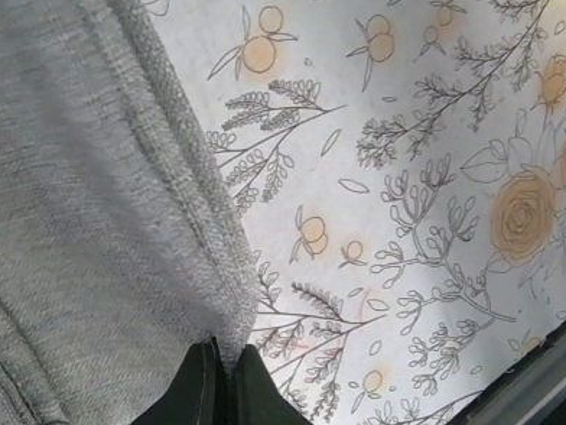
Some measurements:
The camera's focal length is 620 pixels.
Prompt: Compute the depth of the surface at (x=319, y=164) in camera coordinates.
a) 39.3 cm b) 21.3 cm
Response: b

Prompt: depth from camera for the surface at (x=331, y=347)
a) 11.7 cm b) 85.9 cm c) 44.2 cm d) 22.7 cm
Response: d

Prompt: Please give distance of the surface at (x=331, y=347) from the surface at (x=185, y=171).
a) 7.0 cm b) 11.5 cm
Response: b

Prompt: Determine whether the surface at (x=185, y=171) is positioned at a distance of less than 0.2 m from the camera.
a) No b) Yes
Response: b

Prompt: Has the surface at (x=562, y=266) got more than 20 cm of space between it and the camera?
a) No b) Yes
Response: b

